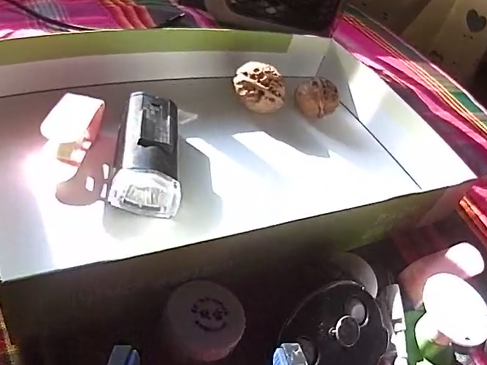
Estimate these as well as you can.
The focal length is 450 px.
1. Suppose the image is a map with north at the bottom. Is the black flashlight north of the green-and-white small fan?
No
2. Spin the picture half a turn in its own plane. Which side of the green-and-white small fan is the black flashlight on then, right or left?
Right
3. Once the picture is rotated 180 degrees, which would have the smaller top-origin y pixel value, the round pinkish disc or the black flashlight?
The round pinkish disc
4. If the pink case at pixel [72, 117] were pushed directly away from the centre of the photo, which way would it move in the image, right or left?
Left
